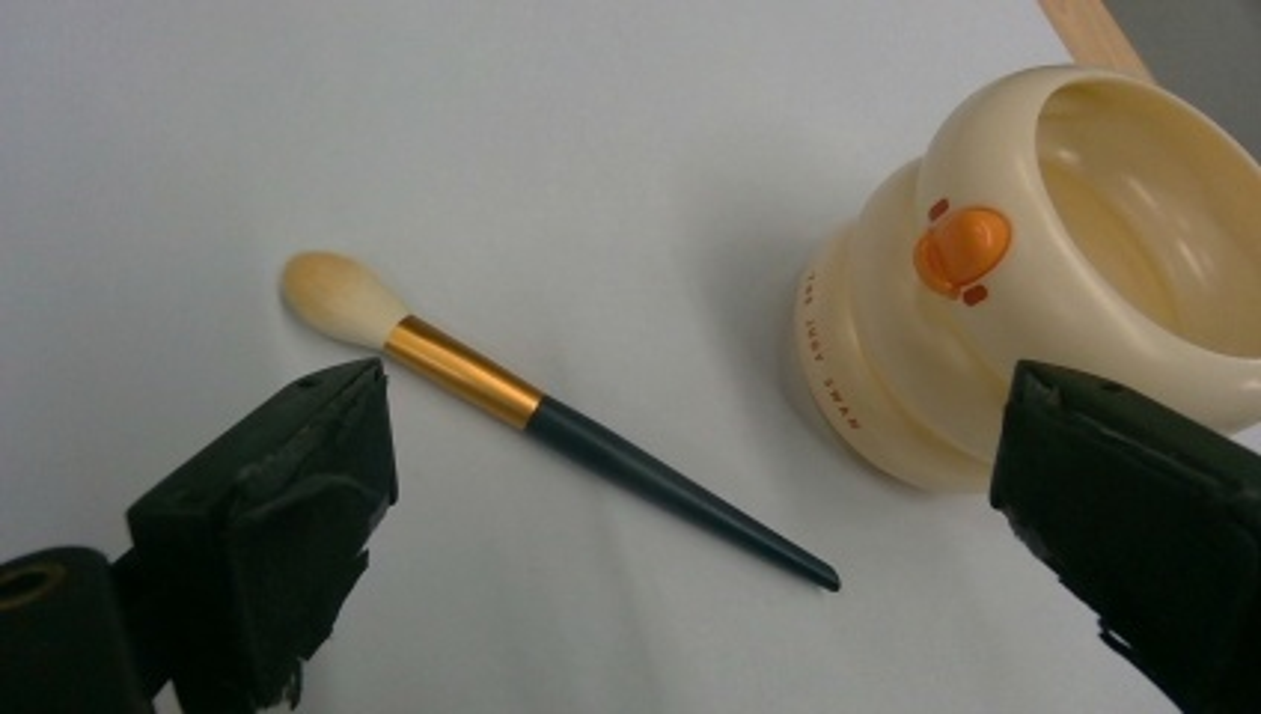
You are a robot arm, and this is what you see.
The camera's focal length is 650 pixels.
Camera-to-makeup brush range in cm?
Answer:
17.9
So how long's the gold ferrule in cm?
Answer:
4.5
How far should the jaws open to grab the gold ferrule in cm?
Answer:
1.3
